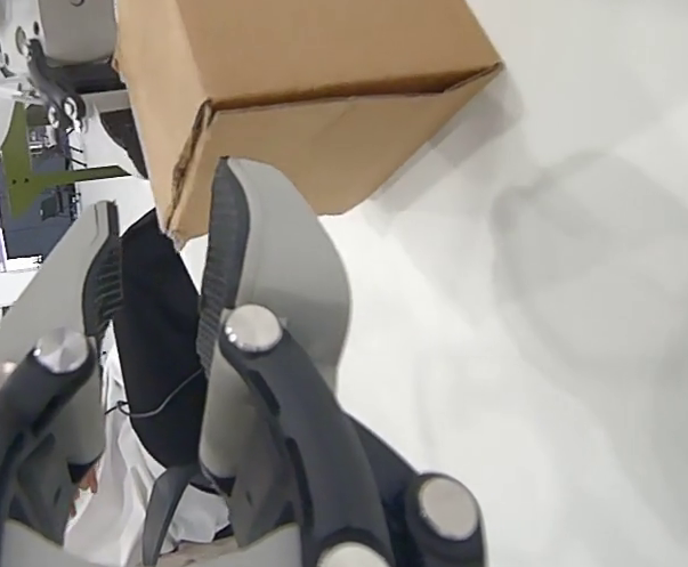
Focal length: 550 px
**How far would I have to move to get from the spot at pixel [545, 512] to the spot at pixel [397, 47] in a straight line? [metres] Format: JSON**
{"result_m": 0.13}

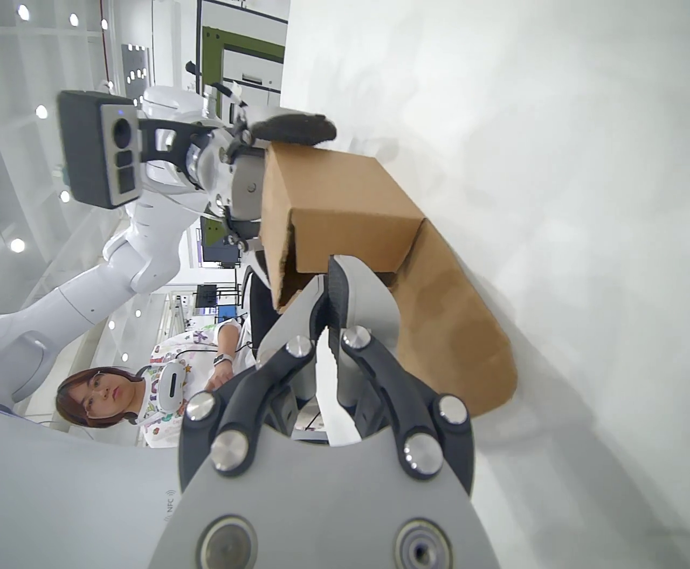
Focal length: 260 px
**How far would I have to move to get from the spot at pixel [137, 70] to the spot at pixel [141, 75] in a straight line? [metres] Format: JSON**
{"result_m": 0.09}

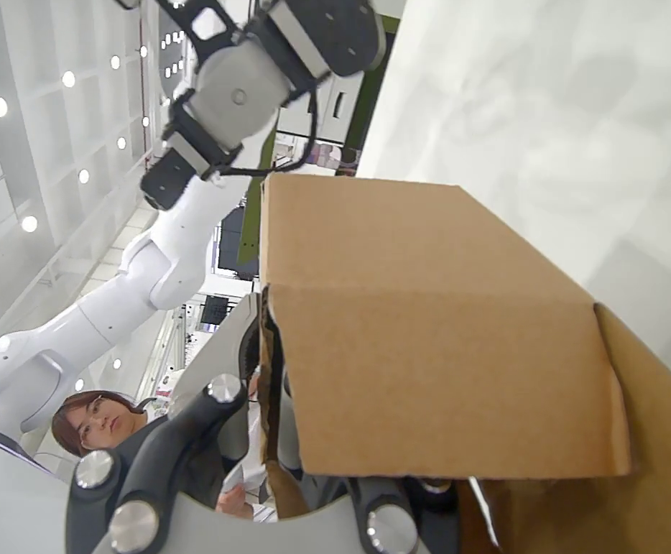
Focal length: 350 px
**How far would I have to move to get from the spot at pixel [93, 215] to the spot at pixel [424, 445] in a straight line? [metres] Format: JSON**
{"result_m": 5.87}

